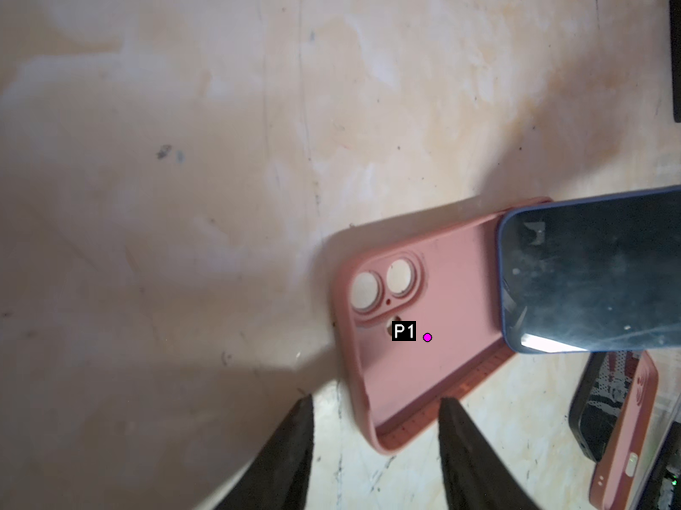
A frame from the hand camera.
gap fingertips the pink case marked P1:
1.8 inches
